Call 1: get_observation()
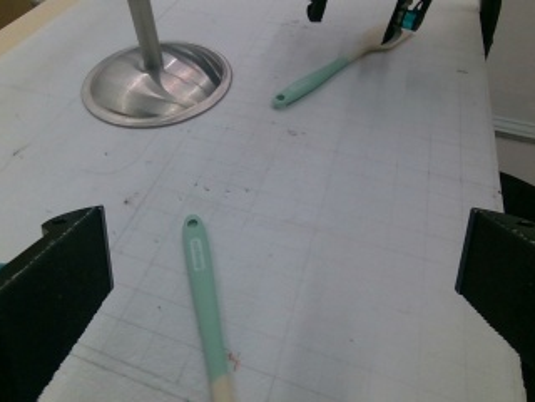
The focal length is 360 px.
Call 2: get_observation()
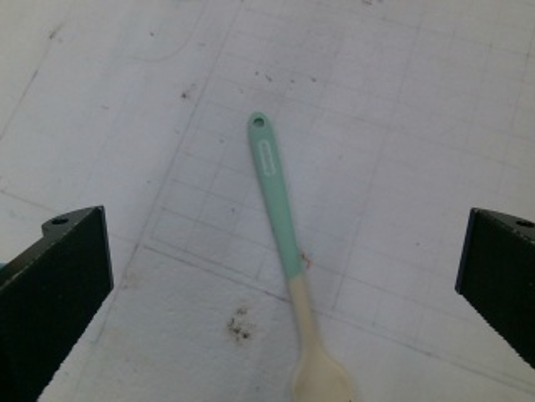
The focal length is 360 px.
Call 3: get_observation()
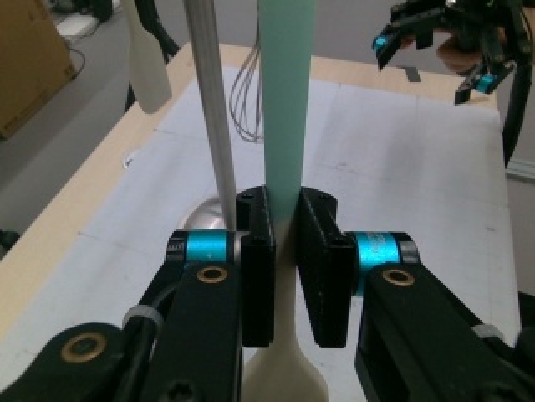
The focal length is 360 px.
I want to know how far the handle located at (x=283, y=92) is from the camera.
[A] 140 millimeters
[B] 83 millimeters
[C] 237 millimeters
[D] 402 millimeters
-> B
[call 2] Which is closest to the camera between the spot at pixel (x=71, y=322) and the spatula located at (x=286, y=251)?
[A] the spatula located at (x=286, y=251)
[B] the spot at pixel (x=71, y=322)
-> B
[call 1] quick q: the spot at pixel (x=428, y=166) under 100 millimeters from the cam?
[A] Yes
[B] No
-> B
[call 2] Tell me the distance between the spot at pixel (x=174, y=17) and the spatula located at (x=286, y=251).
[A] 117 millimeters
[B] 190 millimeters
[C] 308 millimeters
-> B
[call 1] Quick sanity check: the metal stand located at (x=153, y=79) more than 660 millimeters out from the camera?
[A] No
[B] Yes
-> A
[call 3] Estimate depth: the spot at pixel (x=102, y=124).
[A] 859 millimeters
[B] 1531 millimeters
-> B
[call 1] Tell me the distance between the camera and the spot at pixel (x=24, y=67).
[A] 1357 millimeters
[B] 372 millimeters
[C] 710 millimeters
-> B
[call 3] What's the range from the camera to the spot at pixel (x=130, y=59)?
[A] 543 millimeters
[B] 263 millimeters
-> B
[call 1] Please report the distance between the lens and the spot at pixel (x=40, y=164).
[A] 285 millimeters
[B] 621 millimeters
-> A
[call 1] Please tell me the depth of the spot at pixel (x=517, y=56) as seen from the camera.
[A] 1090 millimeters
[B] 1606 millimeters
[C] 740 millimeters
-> A
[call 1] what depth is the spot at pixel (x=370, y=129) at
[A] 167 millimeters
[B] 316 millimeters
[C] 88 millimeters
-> B
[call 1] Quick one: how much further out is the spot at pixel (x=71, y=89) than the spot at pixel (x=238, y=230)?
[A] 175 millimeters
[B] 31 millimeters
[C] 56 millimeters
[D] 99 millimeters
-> D
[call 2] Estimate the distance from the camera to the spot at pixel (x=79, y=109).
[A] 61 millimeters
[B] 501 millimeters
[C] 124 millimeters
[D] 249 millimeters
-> D
